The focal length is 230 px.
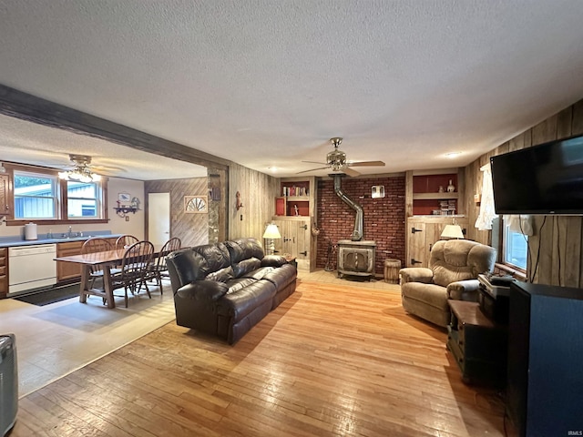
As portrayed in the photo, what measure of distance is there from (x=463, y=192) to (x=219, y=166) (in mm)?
4754

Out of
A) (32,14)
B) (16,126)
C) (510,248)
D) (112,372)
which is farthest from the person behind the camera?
(510,248)

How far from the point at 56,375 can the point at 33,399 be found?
0.85ft

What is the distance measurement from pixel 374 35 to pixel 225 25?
75 cm

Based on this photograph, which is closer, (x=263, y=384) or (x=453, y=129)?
(x=263, y=384)

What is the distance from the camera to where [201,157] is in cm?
370

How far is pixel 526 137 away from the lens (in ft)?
8.55

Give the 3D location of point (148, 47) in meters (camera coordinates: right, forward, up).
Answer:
(-0.80, 1.30, 0.95)

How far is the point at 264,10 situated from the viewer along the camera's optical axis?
3.46 feet

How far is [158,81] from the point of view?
1659 mm

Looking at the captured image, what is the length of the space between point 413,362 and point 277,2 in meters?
2.96

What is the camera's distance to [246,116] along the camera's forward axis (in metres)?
2.29

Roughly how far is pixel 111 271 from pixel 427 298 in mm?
4970

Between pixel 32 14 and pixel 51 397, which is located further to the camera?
pixel 51 397

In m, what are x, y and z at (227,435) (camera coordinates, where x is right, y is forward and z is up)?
(-0.42, 1.54, -1.43)

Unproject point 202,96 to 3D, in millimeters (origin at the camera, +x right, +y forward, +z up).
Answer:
(-717, 1889, 981)

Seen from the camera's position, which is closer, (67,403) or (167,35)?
(167,35)

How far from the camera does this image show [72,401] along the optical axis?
1.80m

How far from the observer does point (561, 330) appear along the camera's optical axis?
135cm

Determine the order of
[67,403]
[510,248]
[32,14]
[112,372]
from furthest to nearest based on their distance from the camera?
[510,248]
[112,372]
[67,403]
[32,14]

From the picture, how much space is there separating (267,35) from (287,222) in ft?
15.7

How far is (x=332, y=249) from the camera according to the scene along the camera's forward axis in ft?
19.8

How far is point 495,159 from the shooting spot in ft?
7.34
